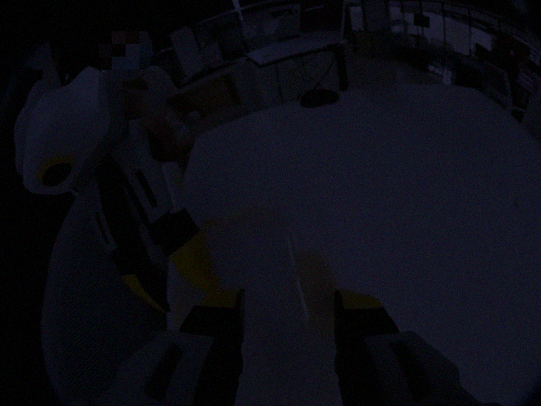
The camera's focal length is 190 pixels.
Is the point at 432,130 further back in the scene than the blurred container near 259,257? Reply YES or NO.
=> YES
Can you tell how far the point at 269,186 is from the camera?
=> about 0.293 m
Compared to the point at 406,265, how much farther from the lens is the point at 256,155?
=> about 0.193 m
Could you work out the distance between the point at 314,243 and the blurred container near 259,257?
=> about 0.067 m
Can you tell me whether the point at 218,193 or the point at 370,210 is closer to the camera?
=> the point at 370,210
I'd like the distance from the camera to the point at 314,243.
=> about 0.215 m
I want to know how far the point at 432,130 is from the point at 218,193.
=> about 0.441 m
